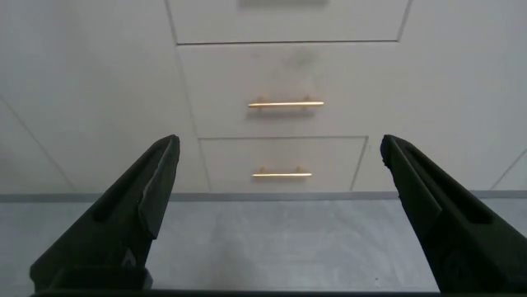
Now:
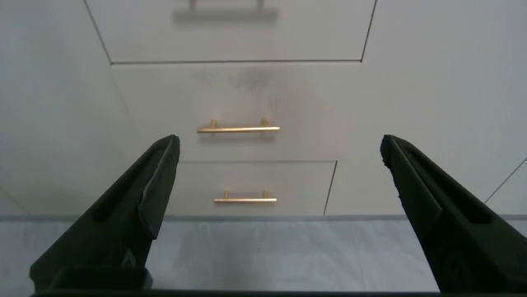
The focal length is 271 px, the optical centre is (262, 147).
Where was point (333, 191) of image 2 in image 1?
[360, 168]
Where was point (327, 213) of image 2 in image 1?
[354, 189]
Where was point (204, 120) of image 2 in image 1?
[253, 97]
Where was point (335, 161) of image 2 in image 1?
[366, 136]
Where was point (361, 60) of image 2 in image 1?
[397, 40]
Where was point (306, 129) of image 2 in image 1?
[343, 107]
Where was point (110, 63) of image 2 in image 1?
[176, 44]
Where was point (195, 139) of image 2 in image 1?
[242, 114]
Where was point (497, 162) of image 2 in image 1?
[512, 140]
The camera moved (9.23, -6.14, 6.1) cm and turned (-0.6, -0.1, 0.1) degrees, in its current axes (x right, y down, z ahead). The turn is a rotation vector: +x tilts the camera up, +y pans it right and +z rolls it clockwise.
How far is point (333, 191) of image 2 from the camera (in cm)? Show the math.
In image 1: (360, 168)
Lens distortion: small
Corrected for the turn = (360, 168) rotated by (0.6, 0.1, -0.1) degrees = (360, 165)
Disparity in x = 360 - 333 = 27 px
Pixels from centre = 360 - 262 = 98 px
Depth = (focal length * move right - pixels from centre * move ahead) / disparity = (271 * 9.23 - 98 * 6.1) / 27 = (2501.33 - 597.8) / 27 = 1903.53 / 27 = 70.5 cm
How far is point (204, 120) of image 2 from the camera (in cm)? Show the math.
In image 1: (253, 97)
Lens distortion: small
Corrected for the turn = (253, 97) rotated by (0.6, 0.1, -0.1) degrees = (253, 94)
Disparity in x = 253 - 204 = 49 px
Pixels from centre = 253 - 262 = -9 px
Depth = (focal length * move right - pixels from centre * move ahead) / disparity = (271 * 9.23 - (-9) * 6.1) / 49 = (2501.33 - (-54.9)) / 49 = 2556.23 / 49 = 52.2 cm
